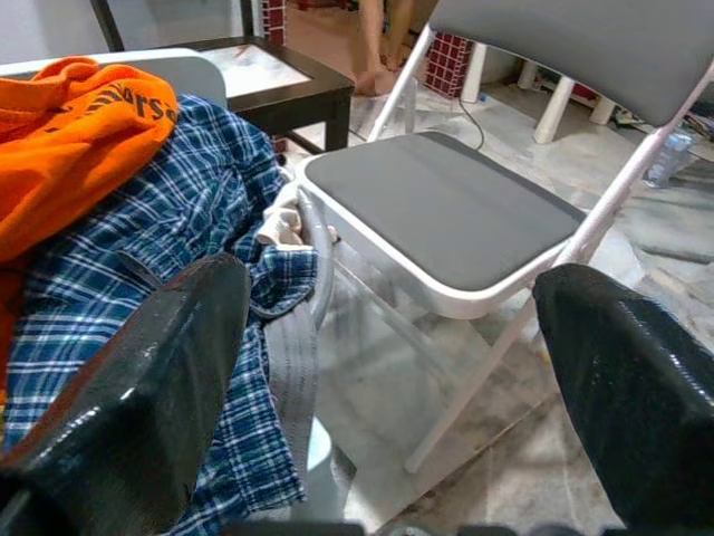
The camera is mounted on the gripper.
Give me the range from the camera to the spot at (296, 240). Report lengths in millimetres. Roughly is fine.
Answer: 351 mm
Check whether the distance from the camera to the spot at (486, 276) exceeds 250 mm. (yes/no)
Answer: Yes
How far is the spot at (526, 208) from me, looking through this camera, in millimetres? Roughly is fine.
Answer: 745 mm
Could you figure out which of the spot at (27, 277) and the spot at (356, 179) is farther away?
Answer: The spot at (356, 179)
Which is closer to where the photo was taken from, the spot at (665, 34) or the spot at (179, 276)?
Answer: The spot at (179, 276)
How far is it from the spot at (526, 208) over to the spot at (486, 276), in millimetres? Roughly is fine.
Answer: 218 mm
